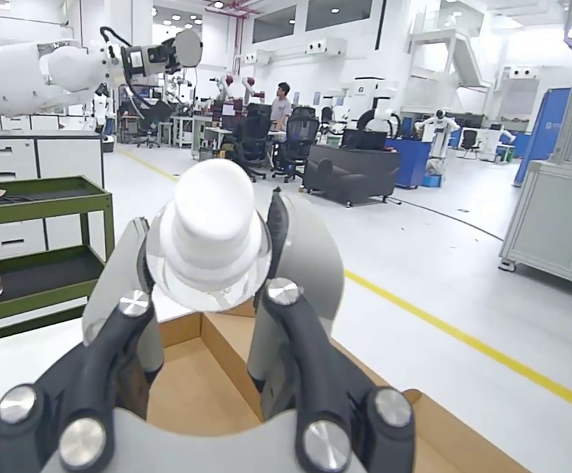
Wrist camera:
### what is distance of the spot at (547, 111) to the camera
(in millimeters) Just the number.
4380

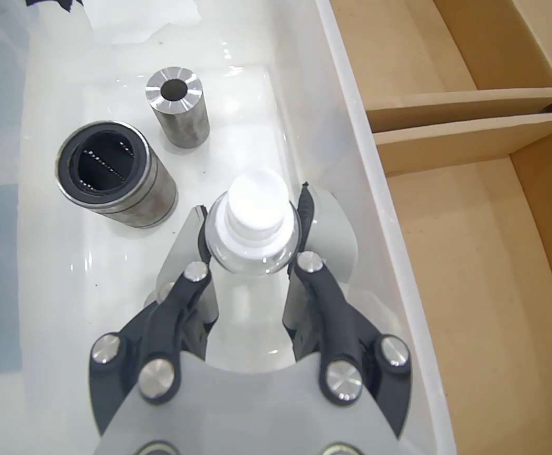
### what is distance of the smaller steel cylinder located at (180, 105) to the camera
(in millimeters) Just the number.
154

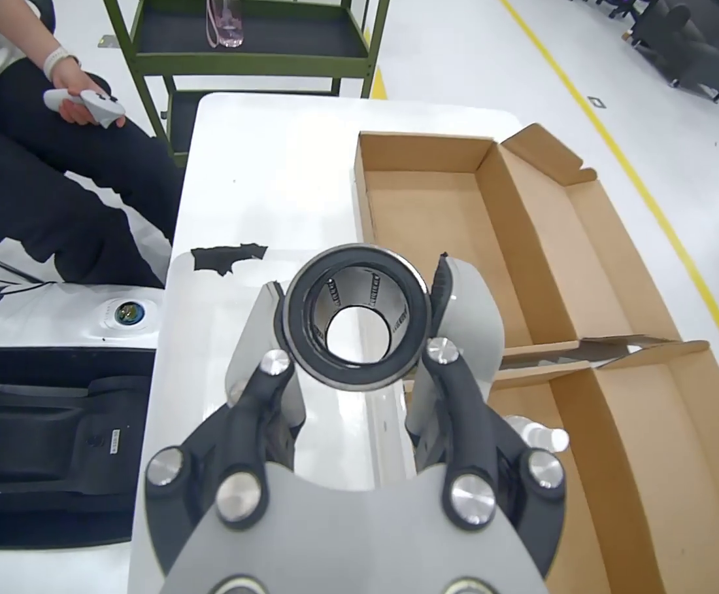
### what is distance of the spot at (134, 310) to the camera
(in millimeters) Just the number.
573

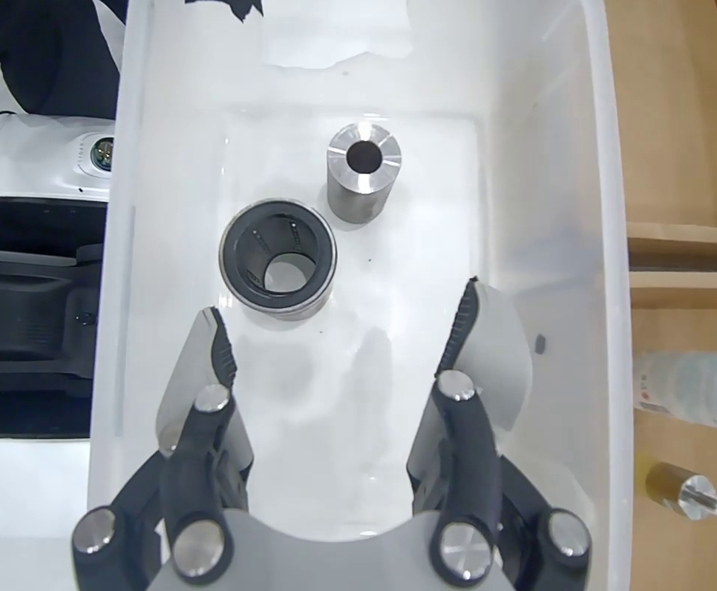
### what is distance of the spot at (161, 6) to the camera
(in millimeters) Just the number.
143

